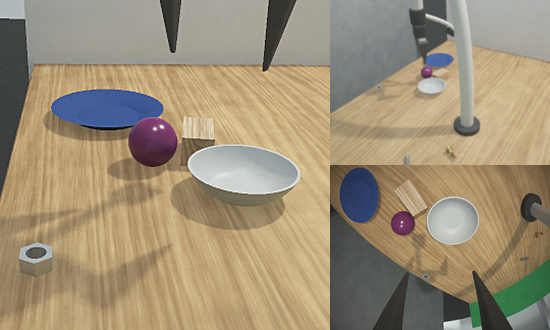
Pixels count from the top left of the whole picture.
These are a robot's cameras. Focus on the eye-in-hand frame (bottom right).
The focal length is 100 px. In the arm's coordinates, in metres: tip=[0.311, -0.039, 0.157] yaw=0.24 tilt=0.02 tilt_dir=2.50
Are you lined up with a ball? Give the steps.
Ball: at (402, 223)
Going straight down, the gripper lands at: (440, 228)
Error right in the image ≈ -0.074 m
Error up in the image ≈ 0.039 m
Image right, in the arm's axes = (cos(yaw), sin(yaw)) = (cos(0.24), sin(0.24)) = (0.971, 0.238)
Image up, in the arm's axes = (-sin(yaw), cos(yaw)) = (-0.238, 0.971)
Move = error right × image right + error up × image up = -0.074 × (0.971, 0.238) + 0.039 × (-0.238, 0.971) = (-0.081, 0.020) m
Goal = tip + move = (0.311, -0.039) + (-0.081, 0.020) = (0.230, -0.019) m
Distance to move = √((-0.081)² + 0.020²) = 0.083 m
Lined up (within 0.02 m)? 0.083 ≥ 0.02, so no
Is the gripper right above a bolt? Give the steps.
Bolt: at (538, 234)
Going straight down, the gripper lands at: (440, 228)
Error right in the image ≈ 0.355 m
Error up in the image ≈ 0.001 m
Image right, in the arm's axes = (cos(yaw), sin(yaw)) = (cos(0.24), sin(0.24)) = (0.971, 0.238)
Image up, in the arm's axes = (-sin(yaw), cos(yaw)) = (-0.238, 0.971)
Move = error right × image right + error up × image up = 0.355 × (0.971, 0.238) + 0.001 × (-0.238, 0.971) = (0.344, 0.085) m
Goal = tip + move = (0.311, -0.039) + (0.344, 0.085) = (0.655, 0.046) m
Distance to move = √(0.344² + 0.085²) = 0.354 m
Lined up (within 0.02 m)? 0.354 ≥ 0.02, so no
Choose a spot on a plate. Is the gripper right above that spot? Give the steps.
Plate: at (359, 195)
Going straight down, the gripper lands at: (440, 228)
Error right in the image ≈ -0.213 m
Error up in the image ≈ 0.120 m
Image right, in the arm's axes = (cos(yaw), sin(yaw)) = (cos(0.24), sin(0.24)) = (0.971, 0.238)
Image up, in the arm's axes = (-sin(yaw), cos(yaw)) = (-0.238, 0.971)
Move = error right × image right + error up × image up = -0.213 × (0.971, 0.238) + 0.120 × (-0.238, 0.971) = (-0.235, 0.066) m
Goal = tip + move = (0.311, -0.039) + (-0.235, 0.066) = (0.076, 0.027) m
Distance to move = √((-0.235)² + 0.066²) = 0.244 m
Lined up (within 0.02 m)? 0.244 ≥ 0.02, so no
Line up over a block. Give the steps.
Block: at (412, 197)
Going straight down, the gripper lands at: (440, 228)
Error right in the image ≈ -0.052 m
Error up in the image ≈ 0.086 m
Image right, in the arm's axes = (cos(yaw), sin(yaw)) = (cos(0.24), sin(0.24)) = (0.971, 0.238)
Image up, in the arm's axes = (-sin(yaw), cos(yaw)) = (-0.238, 0.971)
Move = error right × image right + error up × image up = -0.052 × (0.971, 0.238) + 0.086 × (-0.238, 0.971) = (-0.071, 0.071) m
Goal = tip + move = (0.311, -0.039) + (-0.071, 0.071) = (0.240, 0.032) m
Distance to move = √((-0.071)² + 0.071²) = 0.100 m
Lined up to begin with (within 0.02 m)? 0.100 ≥ 0.02, so no
